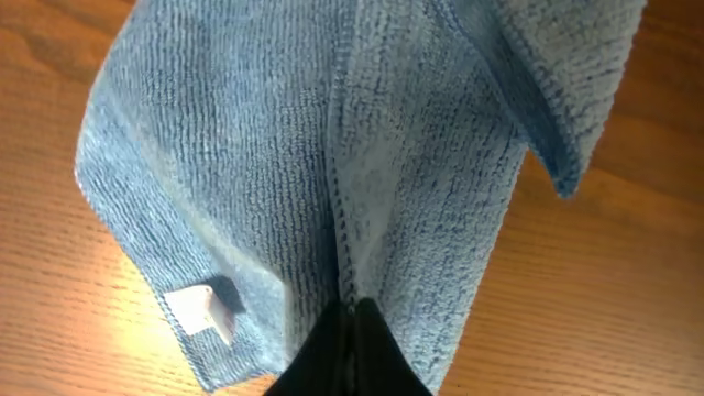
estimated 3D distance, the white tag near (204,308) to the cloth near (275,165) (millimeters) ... 68
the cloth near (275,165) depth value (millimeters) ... 133
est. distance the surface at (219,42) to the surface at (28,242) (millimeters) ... 117
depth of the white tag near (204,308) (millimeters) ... 147
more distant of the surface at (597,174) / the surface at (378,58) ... surface at (597,174)
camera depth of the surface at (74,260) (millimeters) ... 151
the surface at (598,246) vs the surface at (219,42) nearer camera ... surface at (219,42)
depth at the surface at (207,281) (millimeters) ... 145
